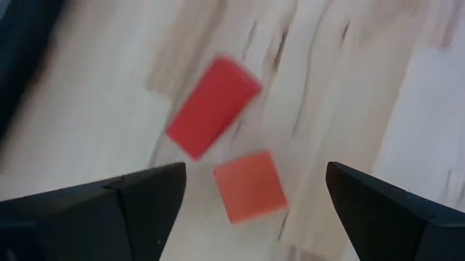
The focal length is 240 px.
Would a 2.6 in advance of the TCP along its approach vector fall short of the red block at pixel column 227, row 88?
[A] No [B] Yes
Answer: A
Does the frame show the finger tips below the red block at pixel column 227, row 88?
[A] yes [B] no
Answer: A
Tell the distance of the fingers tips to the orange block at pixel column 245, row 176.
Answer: 0.3 in.
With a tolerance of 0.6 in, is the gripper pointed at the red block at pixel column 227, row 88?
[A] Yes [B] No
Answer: B
